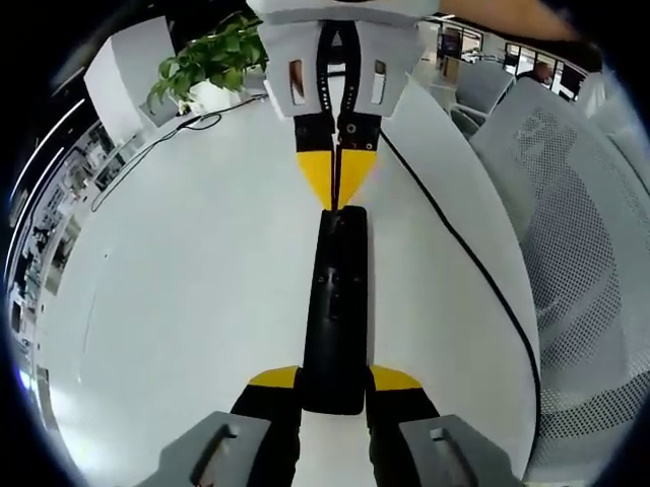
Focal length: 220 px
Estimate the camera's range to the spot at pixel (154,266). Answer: Roughly 0.187 m from the viewpoint.
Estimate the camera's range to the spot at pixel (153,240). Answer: Roughly 0.209 m from the viewpoint.
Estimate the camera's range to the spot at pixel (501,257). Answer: Roughly 0.153 m from the viewpoint.
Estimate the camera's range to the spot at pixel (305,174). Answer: Roughly 0.119 m from the viewpoint.
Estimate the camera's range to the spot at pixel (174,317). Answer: Roughly 0.155 m from the viewpoint.
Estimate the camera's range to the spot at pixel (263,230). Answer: Roughly 0.190 m from the viewpoint.
